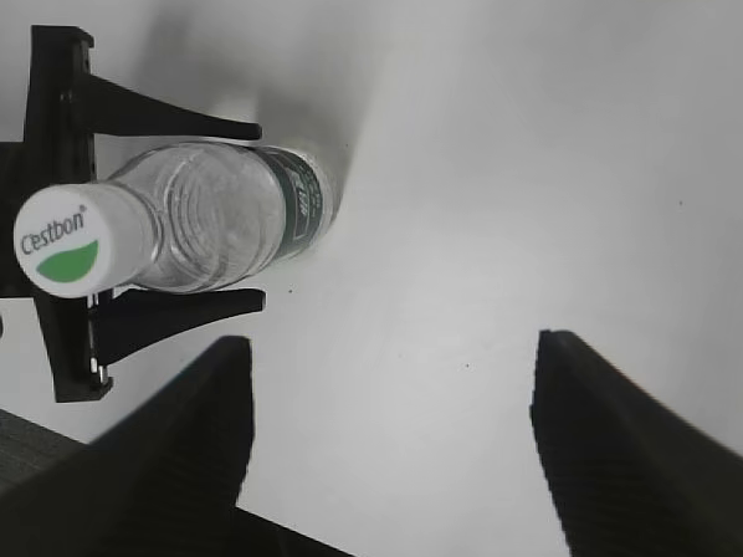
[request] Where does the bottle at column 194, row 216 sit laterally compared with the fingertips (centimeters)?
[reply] 6.6 centimeters to the left
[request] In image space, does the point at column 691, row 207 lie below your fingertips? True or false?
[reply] false
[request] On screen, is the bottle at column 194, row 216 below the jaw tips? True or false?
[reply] false
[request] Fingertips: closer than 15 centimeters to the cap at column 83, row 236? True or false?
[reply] true
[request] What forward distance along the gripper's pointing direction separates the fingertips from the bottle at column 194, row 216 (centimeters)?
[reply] 9.7 centimeters
